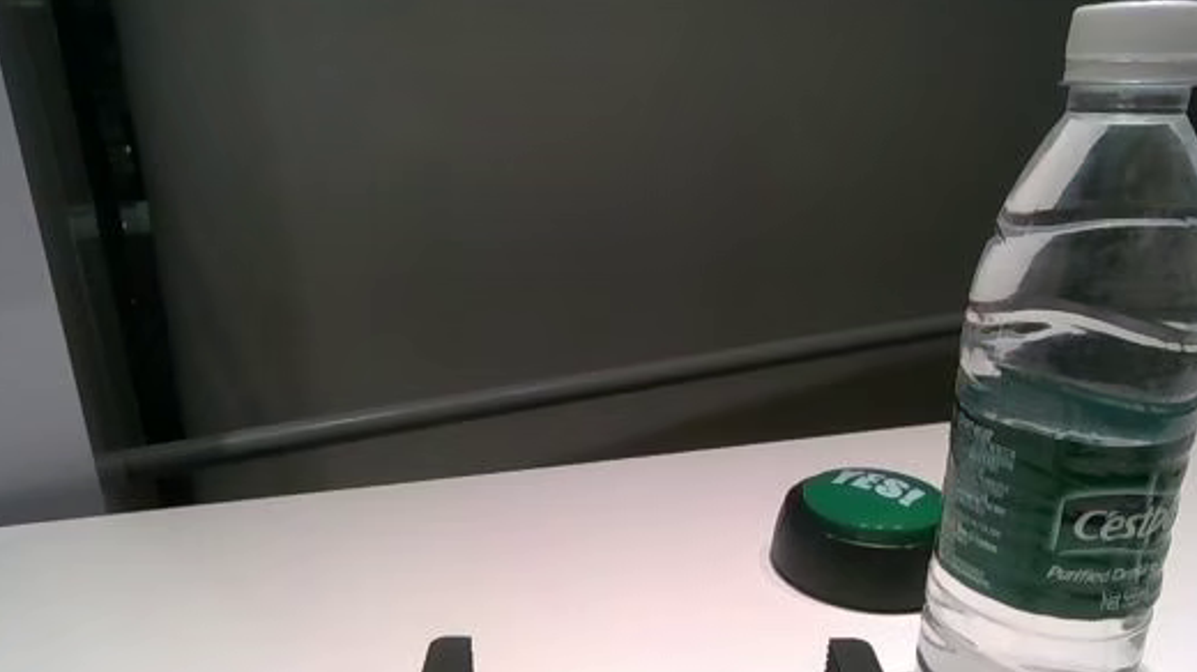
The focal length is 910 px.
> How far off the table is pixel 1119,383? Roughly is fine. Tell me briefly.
Measured up from the table, pixel 1119,383 is at 6 inches.
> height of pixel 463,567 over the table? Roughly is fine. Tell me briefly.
Measured up from the table, pixel 463,567 is at 0 inches.
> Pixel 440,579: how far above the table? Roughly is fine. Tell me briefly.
Pixel 440,579 is 0 inches above the table.
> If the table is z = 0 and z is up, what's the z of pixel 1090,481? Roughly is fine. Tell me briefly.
Relative to the table, the height of pixel 1090,481 is 4 inches.
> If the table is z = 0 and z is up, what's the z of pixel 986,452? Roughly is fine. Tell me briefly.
Relative to the table, the height of pixel 986,452 is 5 inches.
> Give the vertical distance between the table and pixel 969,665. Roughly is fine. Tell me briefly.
Pixel 969,665 is 2 inches above the table.
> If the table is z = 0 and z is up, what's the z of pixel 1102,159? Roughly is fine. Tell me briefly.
Pixel 1102,159 is 8 inches above the table.
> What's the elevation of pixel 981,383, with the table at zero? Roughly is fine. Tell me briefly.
Relative to the table, the height of pixel 981,383 is 5 inches.
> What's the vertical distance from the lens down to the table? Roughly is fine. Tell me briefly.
The camera is 8 inches above the table.
